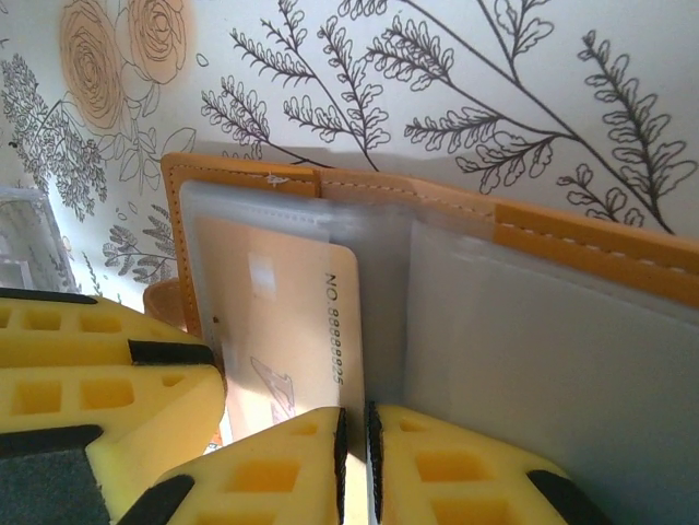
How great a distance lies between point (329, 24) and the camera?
0.272 feet

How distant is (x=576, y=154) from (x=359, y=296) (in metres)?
0.043

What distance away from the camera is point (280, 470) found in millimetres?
71

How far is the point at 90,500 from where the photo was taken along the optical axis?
0.076 m

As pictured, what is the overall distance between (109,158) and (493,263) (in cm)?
14.1

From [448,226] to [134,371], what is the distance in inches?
3.02

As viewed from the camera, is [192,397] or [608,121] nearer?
[608,121]

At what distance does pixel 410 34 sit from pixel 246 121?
4.7cm

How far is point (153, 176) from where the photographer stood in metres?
0.136

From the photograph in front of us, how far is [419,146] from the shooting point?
80mm

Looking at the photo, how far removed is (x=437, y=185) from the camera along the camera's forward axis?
76 mm

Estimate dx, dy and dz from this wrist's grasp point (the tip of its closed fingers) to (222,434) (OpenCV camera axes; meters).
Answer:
(-0.043, 0.020, 0.043)

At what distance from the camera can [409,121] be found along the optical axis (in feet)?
0.260

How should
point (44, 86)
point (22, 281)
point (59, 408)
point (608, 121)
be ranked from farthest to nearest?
point (22, 281)
point (44, 86)
point (59, 408)
point (608, 121)

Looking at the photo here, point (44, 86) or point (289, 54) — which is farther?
point (44, 86)

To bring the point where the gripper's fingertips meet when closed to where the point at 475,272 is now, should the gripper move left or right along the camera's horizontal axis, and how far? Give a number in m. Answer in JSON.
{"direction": "right", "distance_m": 0.018}

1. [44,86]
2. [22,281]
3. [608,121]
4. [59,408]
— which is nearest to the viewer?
[608,121]

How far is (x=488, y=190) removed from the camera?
0.075 meters

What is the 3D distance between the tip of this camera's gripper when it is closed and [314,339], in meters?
0.022

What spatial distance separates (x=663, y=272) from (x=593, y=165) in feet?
0.065

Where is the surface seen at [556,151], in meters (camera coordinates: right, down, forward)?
(0.032, -0.017, 0.066)

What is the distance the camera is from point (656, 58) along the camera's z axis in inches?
2.21

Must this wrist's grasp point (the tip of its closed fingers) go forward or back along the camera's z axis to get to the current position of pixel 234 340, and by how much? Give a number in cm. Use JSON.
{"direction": "forward", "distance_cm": 1.9}

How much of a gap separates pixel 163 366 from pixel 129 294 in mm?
83

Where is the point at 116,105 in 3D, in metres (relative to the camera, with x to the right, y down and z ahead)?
(-0.076, -0.050, 0.136)

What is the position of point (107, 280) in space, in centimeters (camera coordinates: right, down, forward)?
(-10.5, 0.8, 18.1)

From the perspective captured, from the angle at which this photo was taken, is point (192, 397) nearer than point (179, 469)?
No
